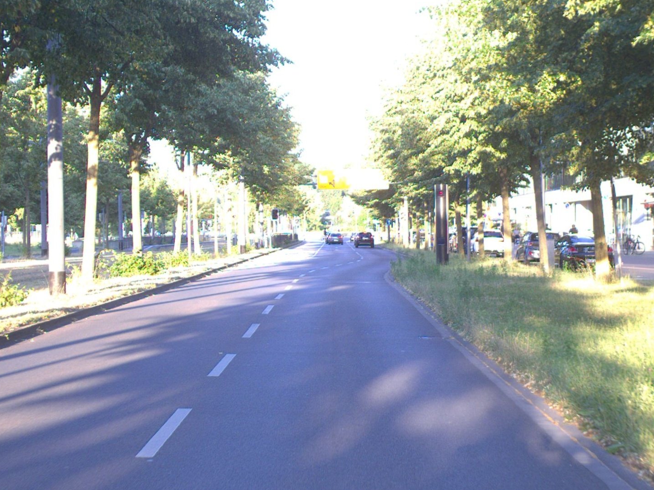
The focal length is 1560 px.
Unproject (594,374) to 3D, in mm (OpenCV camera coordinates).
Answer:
(2386, 1148, 13899)

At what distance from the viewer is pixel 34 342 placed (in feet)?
65.5

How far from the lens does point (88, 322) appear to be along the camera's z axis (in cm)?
2377

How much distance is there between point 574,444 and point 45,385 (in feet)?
19.3

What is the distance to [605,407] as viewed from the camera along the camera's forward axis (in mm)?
11553

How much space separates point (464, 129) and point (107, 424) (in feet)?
139

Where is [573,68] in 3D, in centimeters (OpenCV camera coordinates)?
(382, -271, 2410)

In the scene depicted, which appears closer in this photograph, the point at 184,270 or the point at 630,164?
the point at 630,164

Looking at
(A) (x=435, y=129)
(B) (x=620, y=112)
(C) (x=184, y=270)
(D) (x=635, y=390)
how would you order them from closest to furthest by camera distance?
(D) (x=635, y=390)
(B) (x=620, y=112)
(C) (x=184, y=270)
(A) (x=435, y=129)

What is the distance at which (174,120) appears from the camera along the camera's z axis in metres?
46.4

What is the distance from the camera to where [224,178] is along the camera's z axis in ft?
252

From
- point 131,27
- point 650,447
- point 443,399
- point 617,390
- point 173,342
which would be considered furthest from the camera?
point 131,27

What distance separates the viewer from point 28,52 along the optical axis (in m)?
24.6

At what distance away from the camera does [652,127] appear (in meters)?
28.9

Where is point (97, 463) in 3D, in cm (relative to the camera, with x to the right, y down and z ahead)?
(-148, 140, 1007)

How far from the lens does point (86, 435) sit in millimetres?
11310

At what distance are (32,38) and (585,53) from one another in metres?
9.29

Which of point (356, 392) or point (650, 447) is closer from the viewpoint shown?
point (650, 447)

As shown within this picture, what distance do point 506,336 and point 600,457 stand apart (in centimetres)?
899

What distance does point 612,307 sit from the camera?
2672cm

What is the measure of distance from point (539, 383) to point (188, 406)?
3710 mm

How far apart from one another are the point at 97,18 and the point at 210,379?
496 inches
